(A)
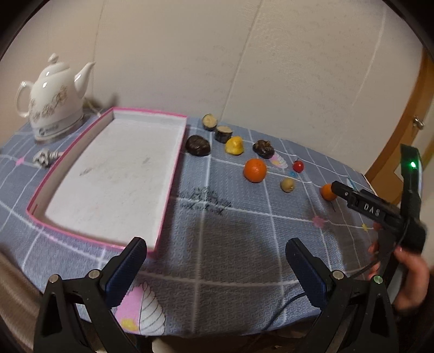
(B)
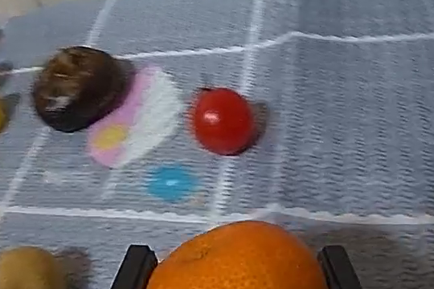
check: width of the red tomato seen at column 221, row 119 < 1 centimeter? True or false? False
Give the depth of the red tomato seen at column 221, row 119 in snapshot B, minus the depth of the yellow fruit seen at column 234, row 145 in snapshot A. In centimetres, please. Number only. -12.5
